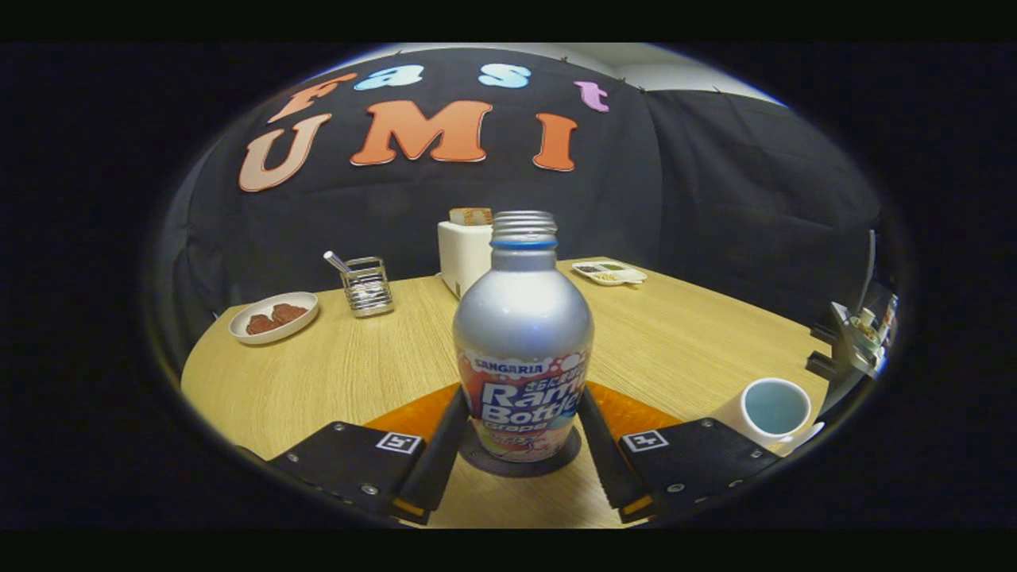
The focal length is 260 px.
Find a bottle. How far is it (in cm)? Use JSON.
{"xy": [524, 318], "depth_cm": 9.0}
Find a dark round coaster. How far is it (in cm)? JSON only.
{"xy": [474, 454], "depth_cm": 13.5}
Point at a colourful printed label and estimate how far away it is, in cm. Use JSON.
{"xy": [524, 394], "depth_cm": 9.6}
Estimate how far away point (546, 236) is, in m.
0.10
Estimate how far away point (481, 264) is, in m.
0.35
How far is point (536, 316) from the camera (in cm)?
9.0
